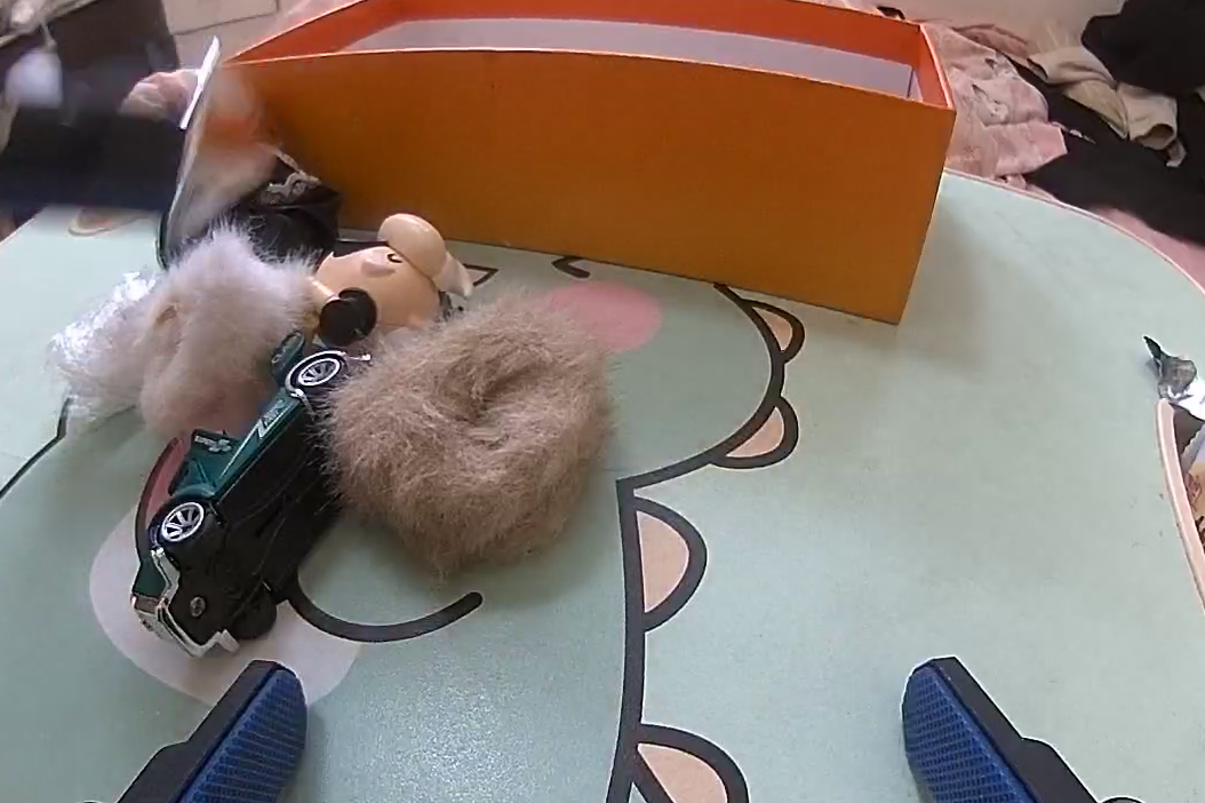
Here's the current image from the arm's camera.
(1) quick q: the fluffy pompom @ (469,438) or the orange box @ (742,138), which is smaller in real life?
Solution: fluffy pompom
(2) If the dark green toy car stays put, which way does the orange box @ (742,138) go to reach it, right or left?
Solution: left
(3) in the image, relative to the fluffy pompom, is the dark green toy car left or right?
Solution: left
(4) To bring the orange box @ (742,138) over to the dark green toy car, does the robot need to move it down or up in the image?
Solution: down
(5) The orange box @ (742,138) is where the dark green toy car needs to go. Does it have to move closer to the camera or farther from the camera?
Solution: farther
